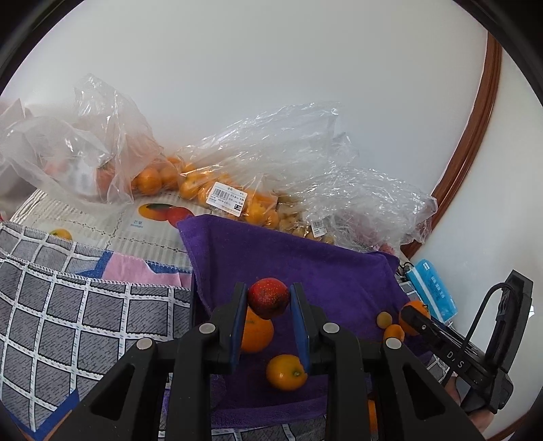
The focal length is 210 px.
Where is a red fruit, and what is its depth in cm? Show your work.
Position in the image: (268, 297)
Edge pixels: (254, 283), (283, 312)
Size in pixels = √((283 − 254)² + (312 − 283)²) = 41 px
Real size ≈ 2.3 cm
Depth = focal length × real size / size in pixels = 210 × 2.3 / 41 = 11.8 cm
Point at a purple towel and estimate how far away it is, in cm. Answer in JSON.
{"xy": [351, 285], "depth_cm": 29.7}
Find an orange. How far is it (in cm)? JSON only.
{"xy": [285, 374], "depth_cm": 12.9}
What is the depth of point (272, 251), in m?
0.26
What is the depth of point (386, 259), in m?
0.35
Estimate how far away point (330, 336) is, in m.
0.07
